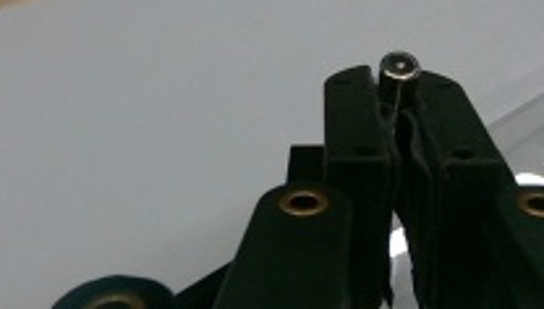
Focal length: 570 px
1. What distance separates the surface at column 168, row 216 from the camera? A rough figure will do. Reply in plain English.
About 0.16 m from the camera.
2. Tell me how far into the scene the surface at column 69, row 72 sits, measured from the camera. A rough figure will do. Reply in plain English.
The camera is 0.21 m from the surface at column 69, row 72.
3. How much distance separates the camera from the surface at column 129, row 124? A rough figure will do. Reply in plain English.
Somewhere near 0.19 m.
4. How far into the scene is the surface at column 309, row 51, counting from the camera? A rough figure will do. Reply in plain English.
Estimated at 0.20 m.
5. Find the depth of the surface at column 61, row 278. A rough figure will do. Reply in plain English.
0.16 m, roughly.
6. Would you say the surface at column 529, row 161 sits under 0.08 m away from the camera?
no
7. Please determine how far apart the surface at column 69, row 72 and the surface at column 312, row 134 are. A rough figure will do. Reply in plain English.
Estimated: 0.09 m.
